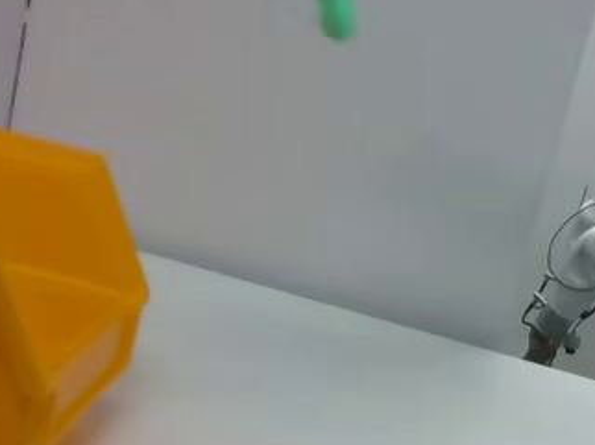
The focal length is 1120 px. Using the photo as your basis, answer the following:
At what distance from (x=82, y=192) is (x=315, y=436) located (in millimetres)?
172

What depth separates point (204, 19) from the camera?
814 millimetres

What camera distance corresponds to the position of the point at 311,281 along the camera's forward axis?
2.755 feet

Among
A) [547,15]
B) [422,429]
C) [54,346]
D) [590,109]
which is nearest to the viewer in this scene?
[54,346]

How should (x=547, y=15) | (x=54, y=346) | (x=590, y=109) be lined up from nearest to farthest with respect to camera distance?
(x=54, y=346) < (x=547, y=15) < (x=590, y=109)

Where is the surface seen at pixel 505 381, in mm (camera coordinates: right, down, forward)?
(135, 103, 727)

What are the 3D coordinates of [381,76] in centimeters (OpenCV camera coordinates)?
(6.0, -10.4, 80.0)

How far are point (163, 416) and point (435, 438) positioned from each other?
0.492 feet

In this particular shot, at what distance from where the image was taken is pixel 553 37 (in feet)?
2.541

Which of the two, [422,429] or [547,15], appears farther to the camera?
[547,15]

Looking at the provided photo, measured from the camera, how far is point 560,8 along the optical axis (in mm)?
770

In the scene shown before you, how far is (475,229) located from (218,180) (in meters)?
0.193

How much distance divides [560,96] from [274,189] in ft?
0.705

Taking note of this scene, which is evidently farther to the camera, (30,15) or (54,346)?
(30,15)

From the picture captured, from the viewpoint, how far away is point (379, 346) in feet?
2.448

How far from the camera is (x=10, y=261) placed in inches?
21.27

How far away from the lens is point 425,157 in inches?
31.74

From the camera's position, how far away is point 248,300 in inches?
30.77

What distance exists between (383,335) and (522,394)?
10.9cm

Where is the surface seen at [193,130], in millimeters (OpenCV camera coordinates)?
(-77, -68, 833)

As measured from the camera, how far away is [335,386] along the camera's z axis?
649 mm

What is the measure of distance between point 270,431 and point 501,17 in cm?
35.8

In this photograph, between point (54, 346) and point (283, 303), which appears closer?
point (54, 346)
